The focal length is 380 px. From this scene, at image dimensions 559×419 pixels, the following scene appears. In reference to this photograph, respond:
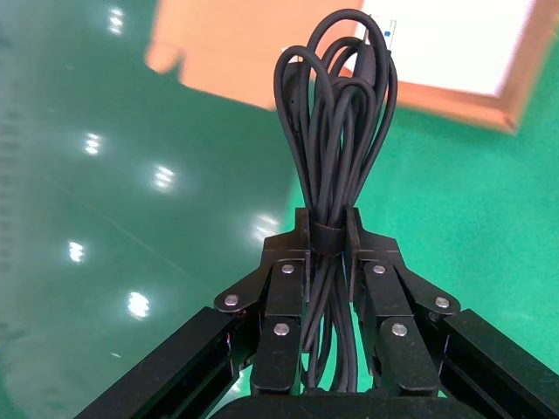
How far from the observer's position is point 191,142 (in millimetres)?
518

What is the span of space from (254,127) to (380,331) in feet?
1.273

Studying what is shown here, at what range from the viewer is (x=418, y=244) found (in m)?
0.346

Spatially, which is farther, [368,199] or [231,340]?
[368,199]

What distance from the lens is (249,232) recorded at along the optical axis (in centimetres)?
46.7

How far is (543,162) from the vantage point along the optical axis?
0.928 ft

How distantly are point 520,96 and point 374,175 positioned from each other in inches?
5.47

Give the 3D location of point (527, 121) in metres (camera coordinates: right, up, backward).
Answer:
(0.197, 0.070, -0.288)

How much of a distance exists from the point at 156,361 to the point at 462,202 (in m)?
0.302

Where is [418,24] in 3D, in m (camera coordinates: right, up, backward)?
(0.122, 0.163, -0.325)

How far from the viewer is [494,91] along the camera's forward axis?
29.5cm

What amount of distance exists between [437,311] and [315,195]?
0.070m

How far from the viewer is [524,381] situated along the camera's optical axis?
7.7 cm

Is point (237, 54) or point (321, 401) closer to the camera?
point (321, 401)

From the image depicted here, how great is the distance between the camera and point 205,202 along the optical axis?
0.510 m

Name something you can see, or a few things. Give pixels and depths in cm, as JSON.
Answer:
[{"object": "box", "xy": [459, 98], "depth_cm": 31.0}]

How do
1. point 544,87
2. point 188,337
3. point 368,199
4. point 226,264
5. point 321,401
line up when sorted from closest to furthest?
point 321,401
point 188,337
point 544,87
point 368,199
point 226,264

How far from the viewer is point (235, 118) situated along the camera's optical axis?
18.56 inches
